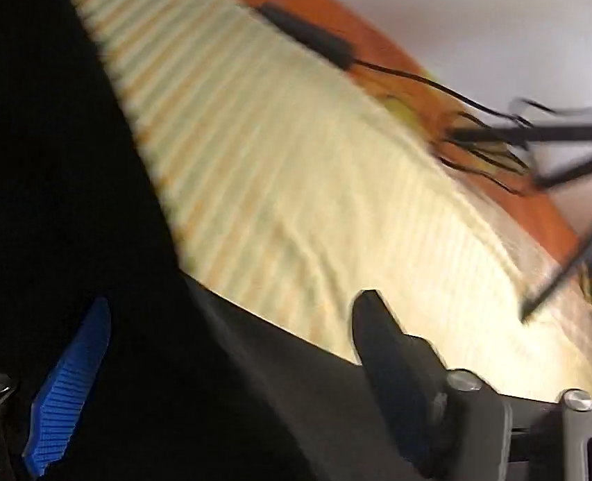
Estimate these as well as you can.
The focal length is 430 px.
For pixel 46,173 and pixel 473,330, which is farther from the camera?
Pixel 473,330.
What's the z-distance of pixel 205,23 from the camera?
Around 7.4 inches.
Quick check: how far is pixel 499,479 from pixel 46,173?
Around 5.8 inches.
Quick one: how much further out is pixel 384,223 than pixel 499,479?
Around 6.4 inches.
